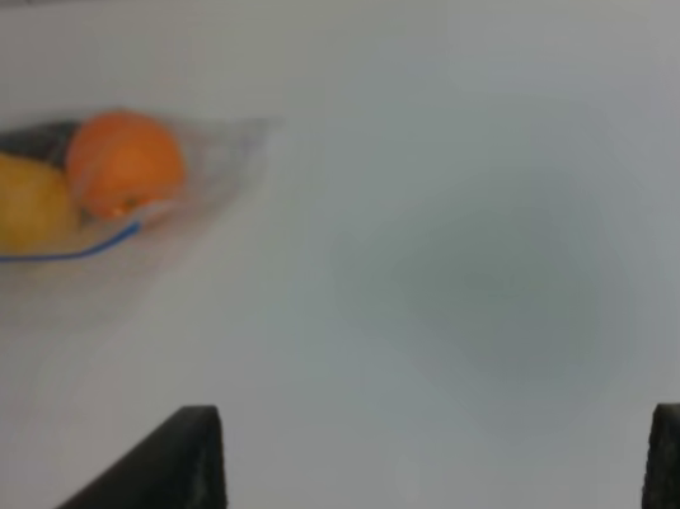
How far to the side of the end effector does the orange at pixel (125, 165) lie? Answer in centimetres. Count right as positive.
-18.6
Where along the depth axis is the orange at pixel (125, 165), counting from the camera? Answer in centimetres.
50.4
